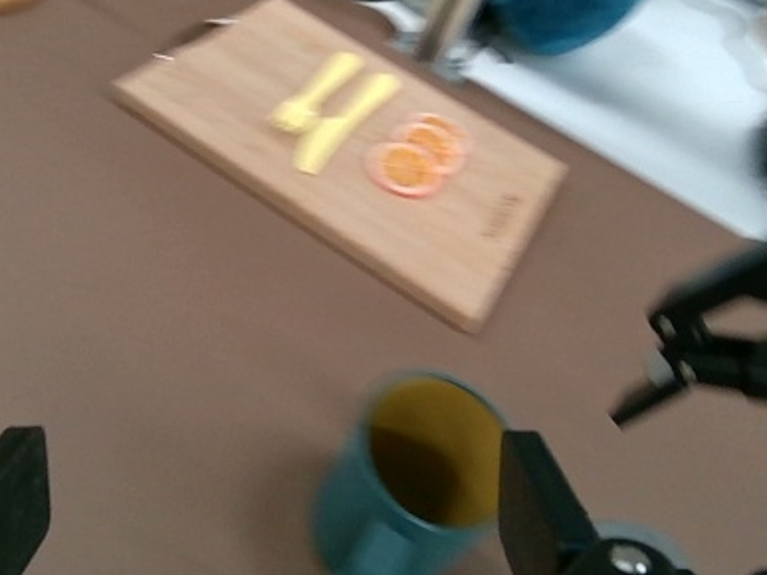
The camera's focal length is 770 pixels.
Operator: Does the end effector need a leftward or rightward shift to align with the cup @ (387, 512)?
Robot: Right
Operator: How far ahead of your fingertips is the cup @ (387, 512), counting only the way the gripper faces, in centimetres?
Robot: 16.0 cm
